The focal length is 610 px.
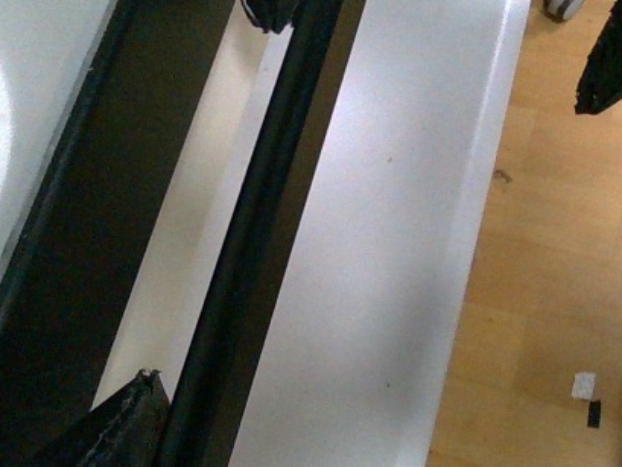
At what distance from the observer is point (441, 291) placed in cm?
24.9

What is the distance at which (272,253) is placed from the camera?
0.336 feet

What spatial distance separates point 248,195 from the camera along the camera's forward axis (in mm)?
102

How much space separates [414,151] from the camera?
27.3 cm

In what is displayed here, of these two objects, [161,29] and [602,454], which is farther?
[602,454]

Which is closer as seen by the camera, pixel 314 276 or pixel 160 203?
pixel 160 203

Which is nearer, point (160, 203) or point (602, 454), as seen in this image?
point (160, 203)

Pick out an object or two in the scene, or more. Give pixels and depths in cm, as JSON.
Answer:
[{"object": "bar handle", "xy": [254, 260], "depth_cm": 9.9}, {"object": "wood floor", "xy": [571, 333], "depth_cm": 91.6}]

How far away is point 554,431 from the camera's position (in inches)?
34.58

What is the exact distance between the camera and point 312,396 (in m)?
0.251

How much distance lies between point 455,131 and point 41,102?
8.40 inches

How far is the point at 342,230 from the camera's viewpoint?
270mm

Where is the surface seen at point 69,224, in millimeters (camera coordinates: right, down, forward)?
(-36, -1, 92)

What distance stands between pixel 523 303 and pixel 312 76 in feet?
3.003

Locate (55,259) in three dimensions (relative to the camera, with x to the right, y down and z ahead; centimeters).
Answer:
(-3.7, 0.4, 9.1)

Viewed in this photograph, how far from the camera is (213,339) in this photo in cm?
9.7

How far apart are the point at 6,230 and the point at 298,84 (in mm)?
52

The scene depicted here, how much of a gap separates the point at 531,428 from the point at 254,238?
90.7 cm
